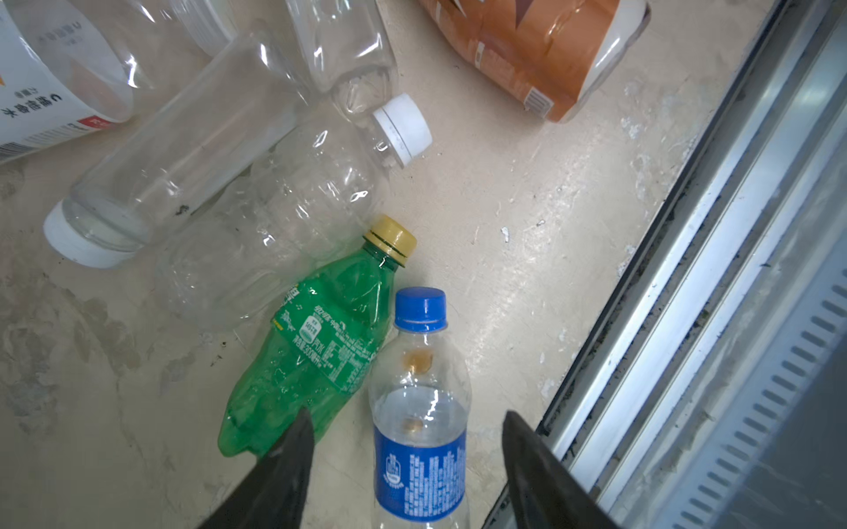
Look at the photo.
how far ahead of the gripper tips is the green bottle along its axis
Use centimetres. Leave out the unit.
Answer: 7.6
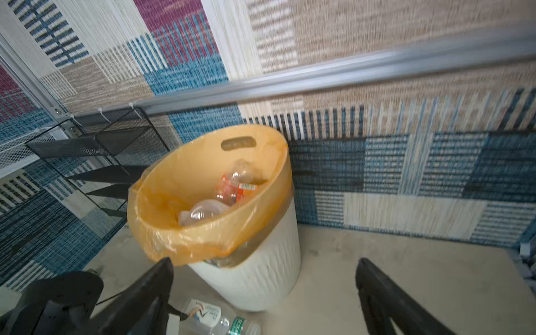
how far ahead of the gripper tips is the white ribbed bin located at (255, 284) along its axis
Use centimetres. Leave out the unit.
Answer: 14.2
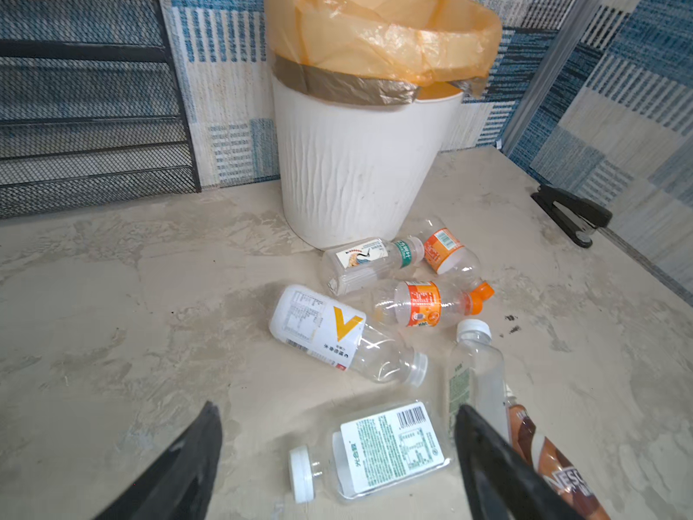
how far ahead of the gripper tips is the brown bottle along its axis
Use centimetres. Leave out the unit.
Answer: 11.5
